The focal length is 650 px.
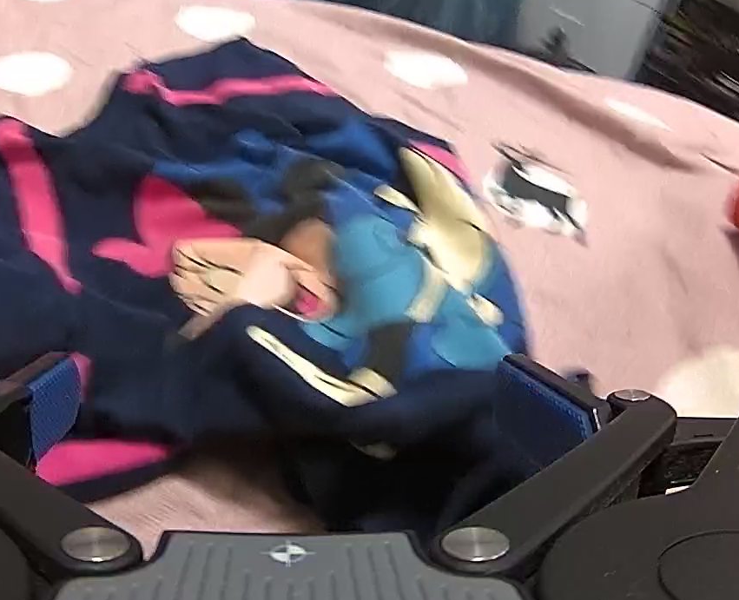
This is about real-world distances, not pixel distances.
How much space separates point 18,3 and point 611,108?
22.27 inches

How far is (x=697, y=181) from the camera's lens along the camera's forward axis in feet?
1.377

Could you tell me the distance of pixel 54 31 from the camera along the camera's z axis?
49.7cm

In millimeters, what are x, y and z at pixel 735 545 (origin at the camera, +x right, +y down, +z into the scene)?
(39, 27, 57)

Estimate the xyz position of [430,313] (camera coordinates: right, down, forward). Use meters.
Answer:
(0.025, 0.006, 0.261)

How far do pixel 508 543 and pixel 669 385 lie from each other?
0.890 ft

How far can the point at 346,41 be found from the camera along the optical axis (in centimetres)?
54.4

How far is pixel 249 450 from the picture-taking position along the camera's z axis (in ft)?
0.827

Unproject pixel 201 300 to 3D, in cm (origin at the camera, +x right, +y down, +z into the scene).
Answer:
(-7.1, 0.1, 26.7)

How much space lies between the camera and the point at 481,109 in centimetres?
48.9

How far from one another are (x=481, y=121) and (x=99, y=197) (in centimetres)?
29.2

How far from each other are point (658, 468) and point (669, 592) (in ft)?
0.128

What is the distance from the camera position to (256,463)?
0.250 m

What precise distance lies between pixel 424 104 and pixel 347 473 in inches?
13.52

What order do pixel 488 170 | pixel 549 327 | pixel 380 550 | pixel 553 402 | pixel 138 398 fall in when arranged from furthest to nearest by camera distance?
pixel 488 170 > pixel 549 327 > pixel 138 398 > pixel 553 402 > pixel 380 550

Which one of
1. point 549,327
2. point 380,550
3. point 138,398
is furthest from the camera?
point 549,327

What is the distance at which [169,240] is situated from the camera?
0.306 meters

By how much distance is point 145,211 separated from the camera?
32.1cm

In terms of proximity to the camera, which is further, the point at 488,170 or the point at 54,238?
the point at 488,170

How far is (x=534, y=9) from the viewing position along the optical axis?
55.21 inches

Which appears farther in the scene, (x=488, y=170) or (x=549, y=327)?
(x=488, y=170)

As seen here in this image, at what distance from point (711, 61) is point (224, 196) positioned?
0.909 meters
